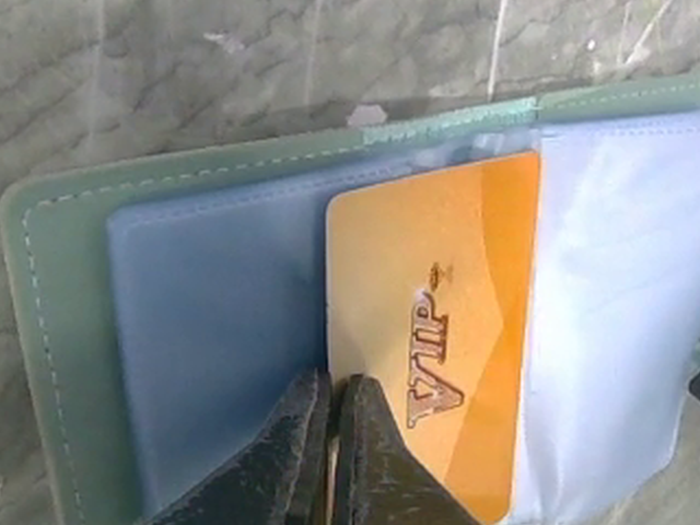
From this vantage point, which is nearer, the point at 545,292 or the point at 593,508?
the point at 545,292

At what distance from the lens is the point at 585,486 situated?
0.208 metres

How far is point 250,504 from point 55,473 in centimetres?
6.1

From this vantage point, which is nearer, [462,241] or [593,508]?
[462,241]

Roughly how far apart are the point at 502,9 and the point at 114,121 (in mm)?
75

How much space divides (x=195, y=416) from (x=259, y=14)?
66 millimetres

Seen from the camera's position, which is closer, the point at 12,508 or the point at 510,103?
the point at 12,508

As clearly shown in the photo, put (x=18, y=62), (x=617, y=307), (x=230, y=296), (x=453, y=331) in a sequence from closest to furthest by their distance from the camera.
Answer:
(x=18, y=62), (x=230, y=296), (x=453, y=331), (x=617, y=307)

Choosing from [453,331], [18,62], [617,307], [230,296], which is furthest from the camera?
[617,307]

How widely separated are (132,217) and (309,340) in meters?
0.039

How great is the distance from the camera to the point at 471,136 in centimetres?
16.2

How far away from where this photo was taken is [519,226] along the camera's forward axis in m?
0.167

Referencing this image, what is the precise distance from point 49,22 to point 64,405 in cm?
5.7

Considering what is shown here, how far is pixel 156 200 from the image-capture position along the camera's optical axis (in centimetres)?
13.3

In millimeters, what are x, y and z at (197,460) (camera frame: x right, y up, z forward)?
(-26, -34, 147)

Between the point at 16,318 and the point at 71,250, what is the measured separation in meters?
0.013

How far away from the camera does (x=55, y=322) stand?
0.130m

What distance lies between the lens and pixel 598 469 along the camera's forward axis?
0.208m

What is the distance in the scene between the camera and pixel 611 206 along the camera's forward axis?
18.5 cm

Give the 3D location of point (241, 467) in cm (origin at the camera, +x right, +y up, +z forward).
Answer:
(-1.3, -2.4, 10.0)

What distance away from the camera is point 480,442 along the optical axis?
17.9 cm

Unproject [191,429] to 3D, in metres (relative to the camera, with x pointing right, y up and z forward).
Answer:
(-0.027, -0.028, 0.144)

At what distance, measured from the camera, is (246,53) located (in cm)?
13.4
